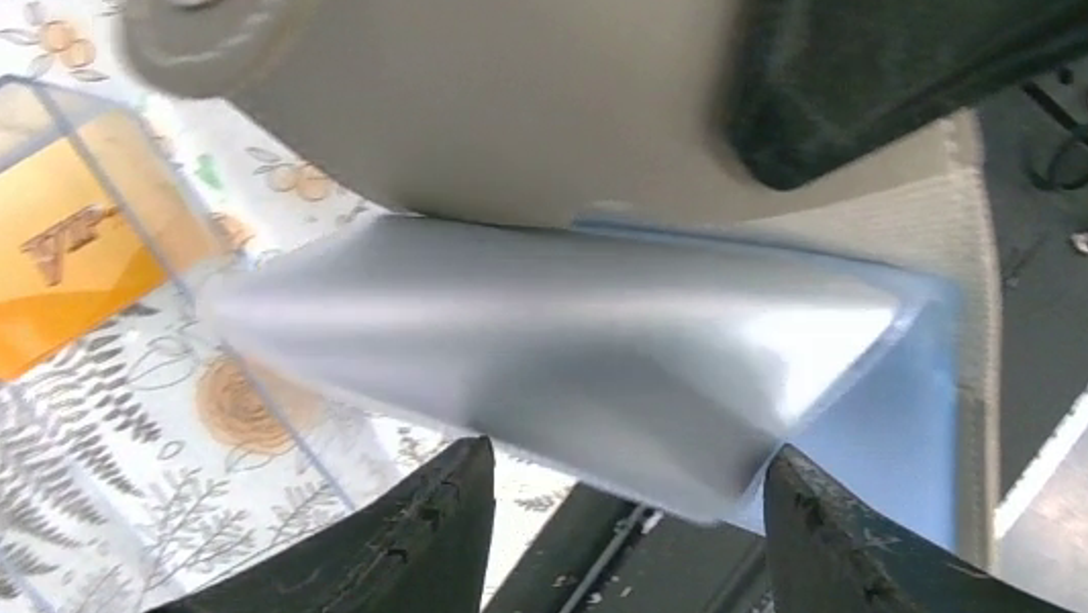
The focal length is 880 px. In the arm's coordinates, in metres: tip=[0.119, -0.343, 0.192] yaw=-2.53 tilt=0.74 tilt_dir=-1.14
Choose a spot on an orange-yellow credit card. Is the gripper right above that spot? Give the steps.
Orange-yellow credit card: pixel (29, 260)
Where the gripper would land: (624, 457)
Gap right in the picture: about -0.172 m
Gap up in the picture: about 0.025 m
Picture right, in the arm's axes = (cos(yaw), sin(yaw)) = (cos(-2.53), sin(-2.53)) = (-0.819, -0.574)
Picture up, in the arm's axes = (-sin(yaw), cos(yaw)) = (0.574, -0.819)
Move = gap right * picture right + gap up * picture up = -0.172 * (-0.819, -0.574) + 0.025 * (0.574, -0.819) = (0.155, 0.078) m
New position = tip + move = (0.119, -0.343) + (0.155, 0.078) = (0.274, -0.265) m
Distance to move = sqrt(0.155^2 + 0.078^2) = 0.174 m
Lined up (within 0.02 m)? 0.174 >= 0.02, so no
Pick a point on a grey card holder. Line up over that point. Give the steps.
Grey card holder: pixel (462, 9)
Where the gripper would land: (624, 457)
Gap right in the picture: about -0.025 m
Gap up in the picture: about 0.066 m
Picture right, in the arm's axes = (cos(yaw), sin(yaw)) = (cos(-2.53), sin(-2.53)) = (-0.819, -0.574)
Picture up, in the arm's axes = (-sin(yaw), cos(yaw)) = (0.574, -0.819)
Move = gap right * picture right + gap up * picture up = -0.025 * (-0.819, -0.574) + 0.066 * (0.574, -0.819) = (0.058, -0.040) m
New position = tip + move = (0.119, -0.343) + (0.058, -0.040) = (0.177, -0.383) m
Distance to move = sqrt(0.058^2 + (-0.040)^2) = 0.070 m
Already lined up (within 0.02 m)? 0.070 >= 0.02, so no
